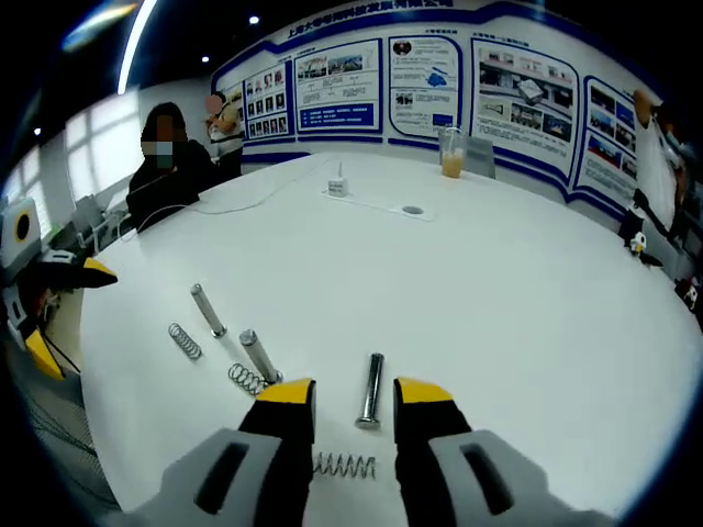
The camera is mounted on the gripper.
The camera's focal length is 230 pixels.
Compare the depth of the surface at (282,156) and the table @ (297,253); which is closer to the camera? -> the table @ (297,253)
Is the surface at (395,194) in front of the surface at (292,320), as seen from the camera? (yes/no) -> no
Camera distance of the surface at (491,146)? Round it. -> approximately 124 cm
The table @ (297,253) and the surface at (275,376): distance? Round it. -> approximately 19 cm
